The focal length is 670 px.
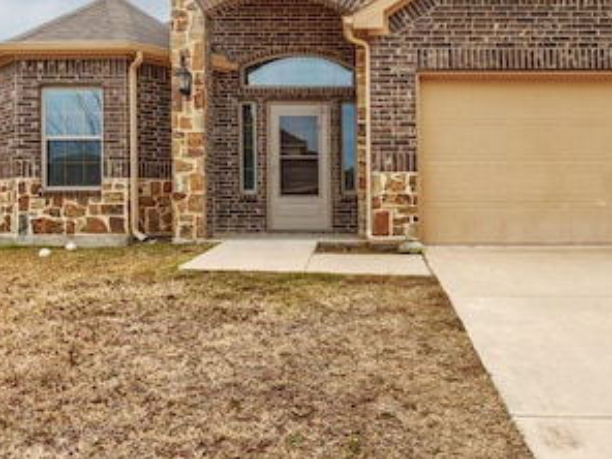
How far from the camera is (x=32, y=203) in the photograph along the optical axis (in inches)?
446

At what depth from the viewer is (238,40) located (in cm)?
1140

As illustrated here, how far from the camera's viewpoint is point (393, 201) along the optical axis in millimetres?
9020

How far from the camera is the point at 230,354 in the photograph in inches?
174

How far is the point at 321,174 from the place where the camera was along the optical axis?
11.6 meters

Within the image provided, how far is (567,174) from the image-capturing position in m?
8.79

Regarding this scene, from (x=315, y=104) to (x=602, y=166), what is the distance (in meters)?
4.92

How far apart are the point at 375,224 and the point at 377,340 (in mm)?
4557

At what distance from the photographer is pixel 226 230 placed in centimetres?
1160

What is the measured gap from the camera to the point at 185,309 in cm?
575

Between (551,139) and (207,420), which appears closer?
(207,420)

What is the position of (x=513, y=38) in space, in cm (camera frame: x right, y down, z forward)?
(284, -262, 866)

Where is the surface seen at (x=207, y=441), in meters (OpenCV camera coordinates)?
(-0.41, 0.92, 3.11)

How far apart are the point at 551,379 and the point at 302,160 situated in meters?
8.30

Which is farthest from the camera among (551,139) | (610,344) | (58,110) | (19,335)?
(58,110)

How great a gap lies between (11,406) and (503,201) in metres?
6.81

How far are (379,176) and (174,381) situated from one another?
557cm

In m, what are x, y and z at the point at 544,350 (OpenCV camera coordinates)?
(1.55, 0.78, 4.21)

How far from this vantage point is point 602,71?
857cm

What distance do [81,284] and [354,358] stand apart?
3888 mm

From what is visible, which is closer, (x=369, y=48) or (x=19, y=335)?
(x=19, y=335)

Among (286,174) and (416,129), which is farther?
(286,174)

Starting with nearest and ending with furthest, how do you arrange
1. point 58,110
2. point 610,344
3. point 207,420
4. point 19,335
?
1. point 207,420
2. point 610,344
3. point 19,335
4. point 58,110
